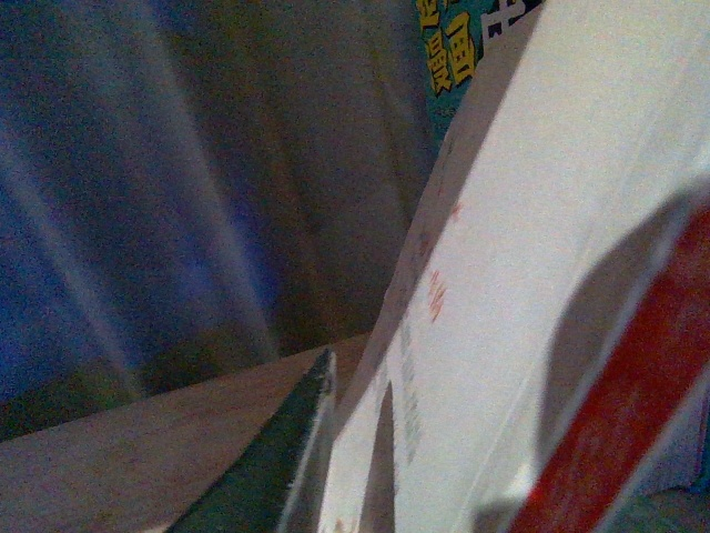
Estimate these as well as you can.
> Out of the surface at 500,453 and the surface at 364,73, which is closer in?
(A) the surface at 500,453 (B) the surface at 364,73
A
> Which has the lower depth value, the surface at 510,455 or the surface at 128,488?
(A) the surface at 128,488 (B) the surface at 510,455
B
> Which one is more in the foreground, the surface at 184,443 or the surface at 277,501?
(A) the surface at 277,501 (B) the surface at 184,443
A
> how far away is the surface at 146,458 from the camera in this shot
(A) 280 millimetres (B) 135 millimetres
A
